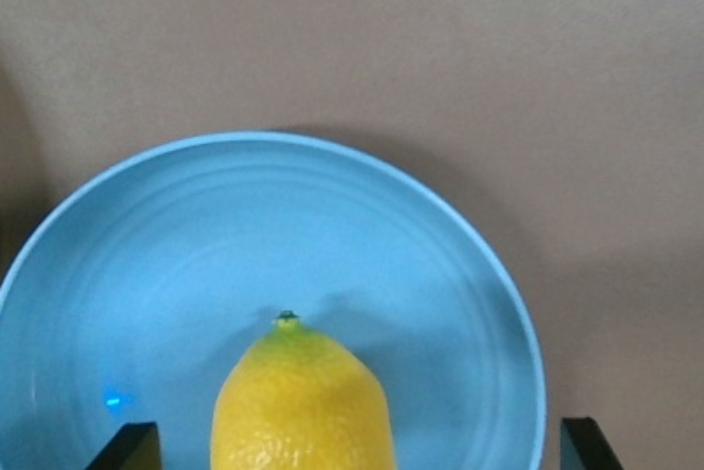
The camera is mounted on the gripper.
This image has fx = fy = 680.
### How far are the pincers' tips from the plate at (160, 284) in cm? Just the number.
12.1

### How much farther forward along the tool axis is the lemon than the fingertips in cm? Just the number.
3.7

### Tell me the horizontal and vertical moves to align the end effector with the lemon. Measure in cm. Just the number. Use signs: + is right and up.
(-1.9, -2.9)

